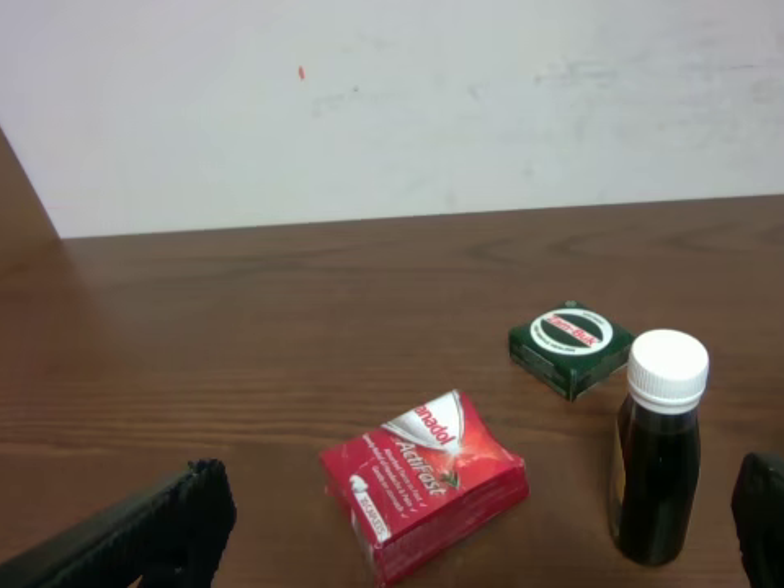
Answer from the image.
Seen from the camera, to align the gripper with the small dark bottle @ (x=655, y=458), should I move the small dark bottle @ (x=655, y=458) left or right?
left
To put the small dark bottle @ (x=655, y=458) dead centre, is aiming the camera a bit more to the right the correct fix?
yes
